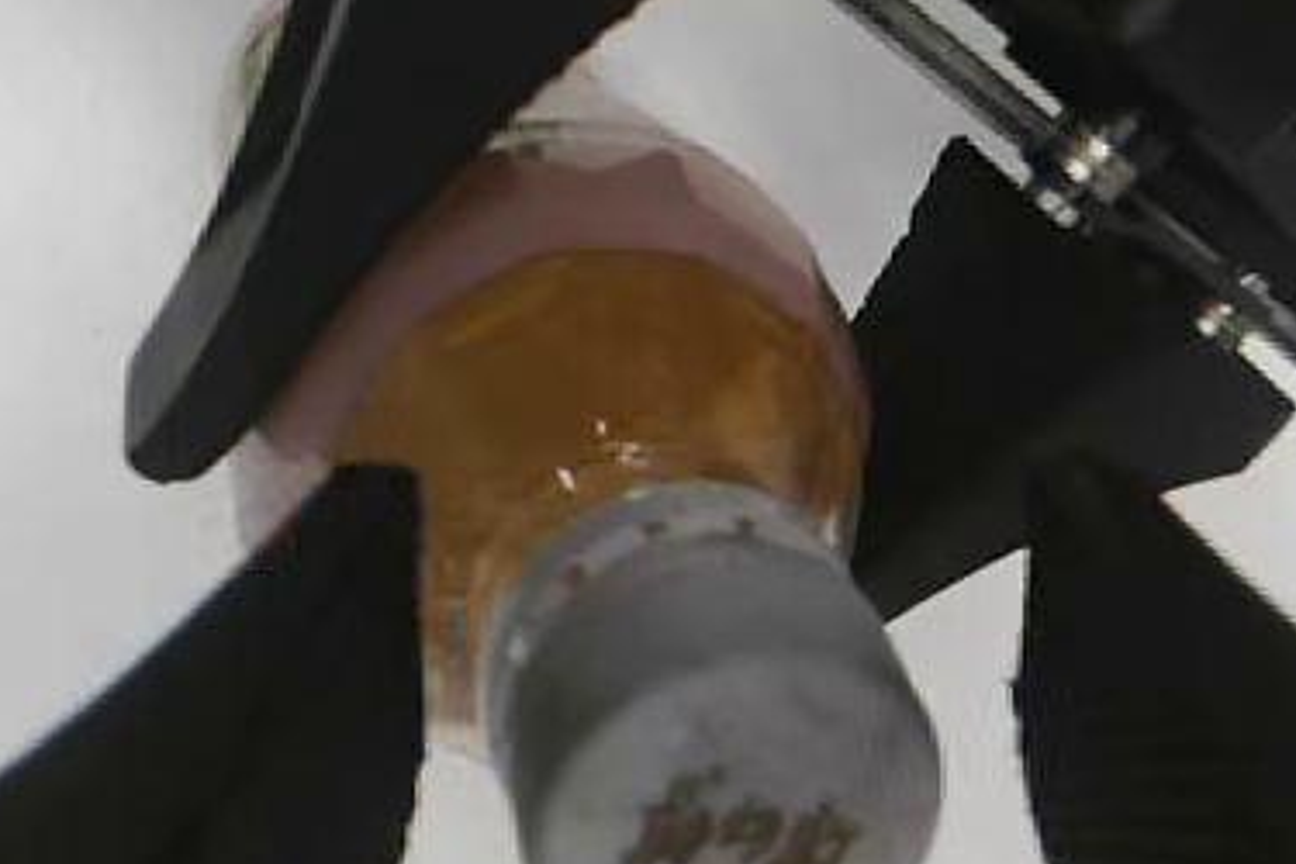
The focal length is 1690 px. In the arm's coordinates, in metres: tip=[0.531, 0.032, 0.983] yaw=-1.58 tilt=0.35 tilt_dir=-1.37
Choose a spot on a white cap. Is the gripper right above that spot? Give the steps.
White cap: pixel (717, 800)
Spot straight below the gripper: (734, 592)
Error right in the picture ≈ -0.005 m
Error up in the picture ≈ -0.009 m
Picture right, in the arm's axes = (cos(yaw), sin(yaw)) = (cos(-1.58), sin(-1.58)) = (-0.009, -1.000)
Picture up, in the arm's axes = (-sin(yaw), cos(yaw)) = (1.000, -0.009)
Move = error right × picture right + error up × picture up = -0.005 × (-0.009, -1.000) + (-0.009) × (1.000, -0.009) = (-0.009, 0.005) m
New position = tip + move = (0.531, 0.032) + (-0.009, 0.005) = (0.522, 0.037) m
Distance to move = √((-0.009)² + 0.005²) = 0.010 m
Lined up (within 0.02 m)? 0.010 < 0.02, so yes
